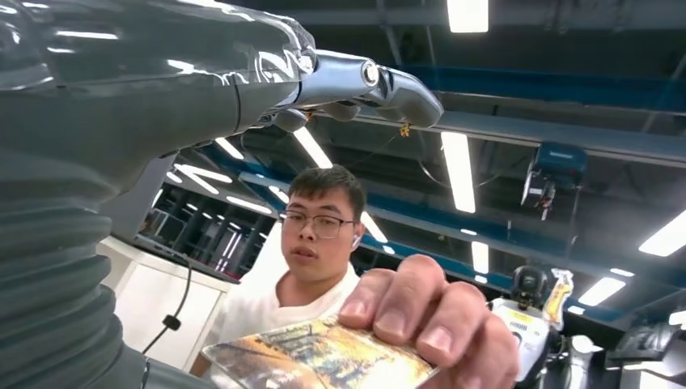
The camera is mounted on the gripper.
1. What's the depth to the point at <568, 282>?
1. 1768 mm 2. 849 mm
1.
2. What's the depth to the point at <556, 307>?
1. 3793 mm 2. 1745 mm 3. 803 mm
2.
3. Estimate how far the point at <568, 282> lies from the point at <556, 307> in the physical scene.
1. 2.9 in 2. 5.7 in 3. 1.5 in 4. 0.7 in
2.
